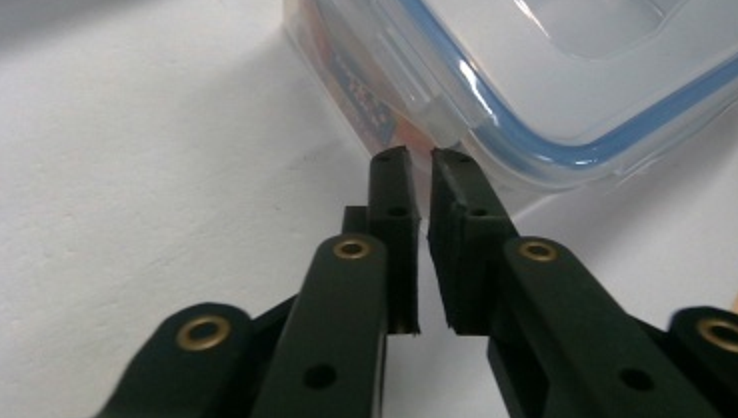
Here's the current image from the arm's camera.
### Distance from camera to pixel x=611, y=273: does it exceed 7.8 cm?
yes

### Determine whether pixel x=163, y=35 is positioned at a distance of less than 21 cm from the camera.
yes

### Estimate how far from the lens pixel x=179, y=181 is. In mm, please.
I'd estimate 135 mm.

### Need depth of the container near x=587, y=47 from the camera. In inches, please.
7.7 in, roughly.

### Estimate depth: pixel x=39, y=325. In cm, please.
Looks like 11.3 cm.

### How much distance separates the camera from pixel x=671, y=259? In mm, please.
Roughly 161 mm from the viewpoint.

